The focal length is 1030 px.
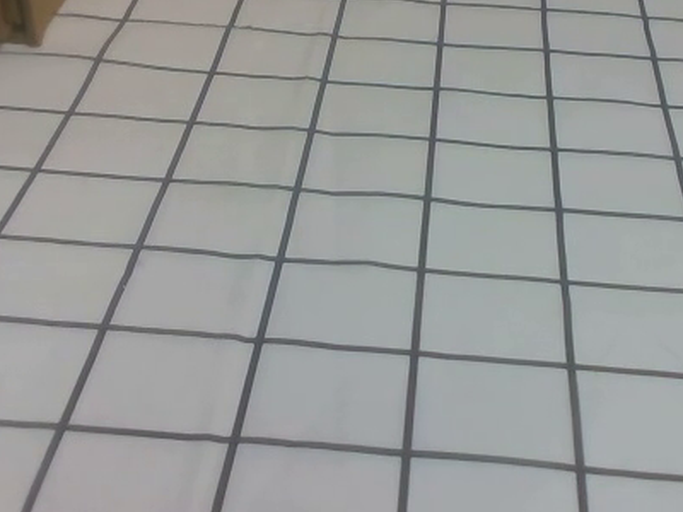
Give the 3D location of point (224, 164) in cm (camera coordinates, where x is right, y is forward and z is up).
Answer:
(-4.4, 39.2, 3.4)

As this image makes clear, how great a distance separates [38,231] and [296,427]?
0.411ft

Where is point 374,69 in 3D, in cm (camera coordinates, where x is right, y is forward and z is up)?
(1.5, 45.0, 8.2)

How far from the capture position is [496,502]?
0.275 meters

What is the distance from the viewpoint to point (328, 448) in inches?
11.37

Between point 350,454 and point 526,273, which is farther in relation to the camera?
point 526,273

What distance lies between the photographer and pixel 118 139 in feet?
1.325

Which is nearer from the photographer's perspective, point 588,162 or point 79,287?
point 79,287

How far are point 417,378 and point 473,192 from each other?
0.324 feet

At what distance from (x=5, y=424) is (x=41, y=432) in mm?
11

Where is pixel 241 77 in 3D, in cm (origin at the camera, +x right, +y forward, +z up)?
(-4.2, 44.1, 7.6)

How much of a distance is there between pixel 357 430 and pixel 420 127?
0.161m

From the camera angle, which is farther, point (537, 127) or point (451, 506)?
point (537, 127)

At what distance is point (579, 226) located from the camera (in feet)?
1.210

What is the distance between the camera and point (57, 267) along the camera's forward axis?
34.6cm

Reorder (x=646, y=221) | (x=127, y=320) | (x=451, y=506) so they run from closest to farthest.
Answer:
(x=451, y=506)
(x=127, y=320)
(x=646, y=221)

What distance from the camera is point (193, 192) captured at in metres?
0.378

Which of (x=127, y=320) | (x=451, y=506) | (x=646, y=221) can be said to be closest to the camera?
(x=451, y=506)

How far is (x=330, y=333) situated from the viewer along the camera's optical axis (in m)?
0.323

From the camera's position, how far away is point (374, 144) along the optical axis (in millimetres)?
405

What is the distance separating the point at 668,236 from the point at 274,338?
5.86 inches

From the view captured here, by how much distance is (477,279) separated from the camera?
1.131 ft
